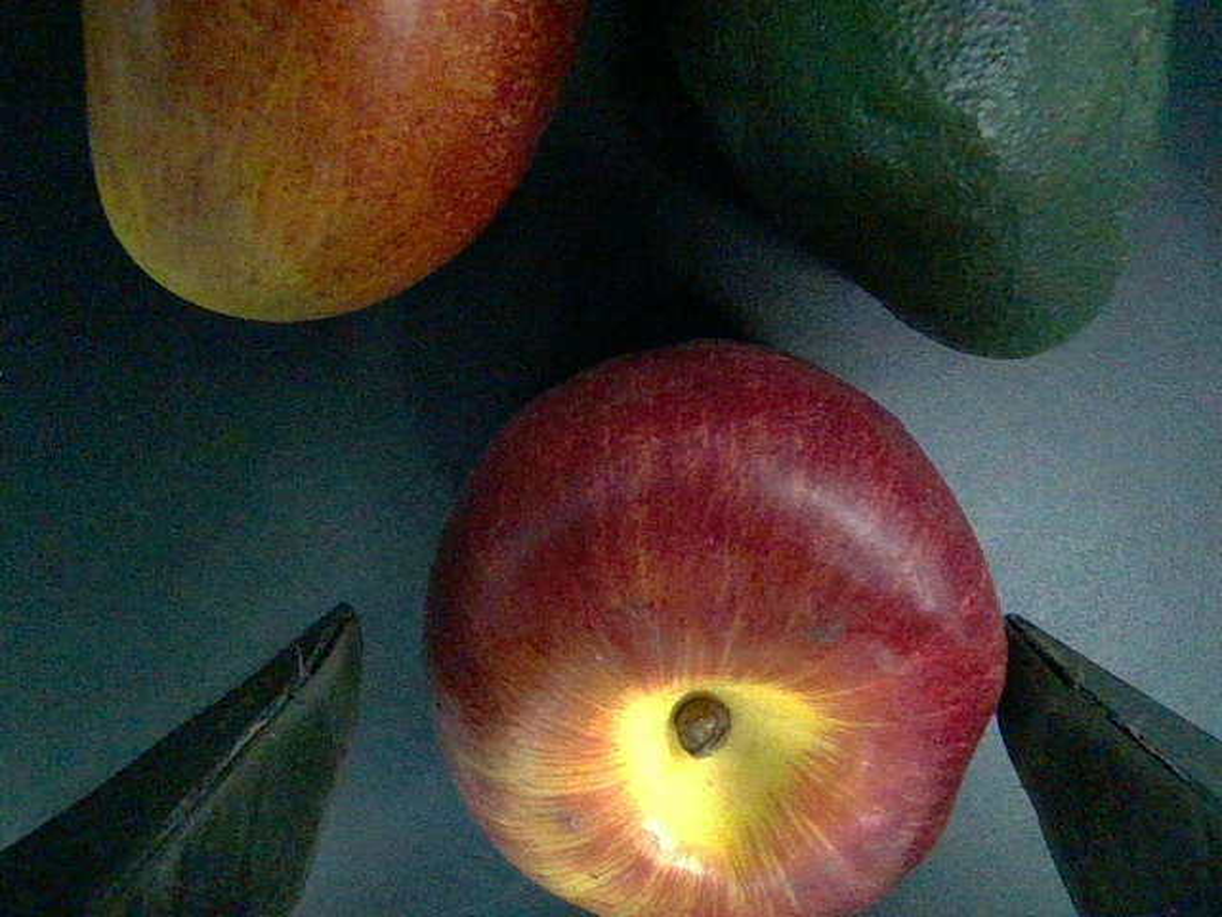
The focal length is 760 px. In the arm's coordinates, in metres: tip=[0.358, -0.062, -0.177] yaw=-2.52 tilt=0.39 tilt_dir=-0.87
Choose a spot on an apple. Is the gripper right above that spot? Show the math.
Apple: at (716, 619)
Going straight down, the gripper lands at: (671, 638)
Error right in the image ~ 0.003 m
Error up in the image ~ 0.010 m
Image right, in the arm's axes = (cos(yaw), sin(yaw)) = (cos(-2.52), sin(-2.52)) = (-0.813, -0.582)
Image up, in the arm's axes = (-sin(yaw), cos(yaw)) = (0.582, -0.813)
Move = error right * image right + error up * image up = 0.003 * (-0.813, -0.582) + 0.010 * (0.582, -0.813) = (0.003, -0.010) m
Goal = tip + move = (0.358, -0.062) + (0.003, -0.010) = (0.361, -0.072) m
Distance to move = sqrt(0.003**2 + (-0.010)**2) = 0.010 m
Lined up (within 0.02 m)? 0.010 < 0.02, so yes
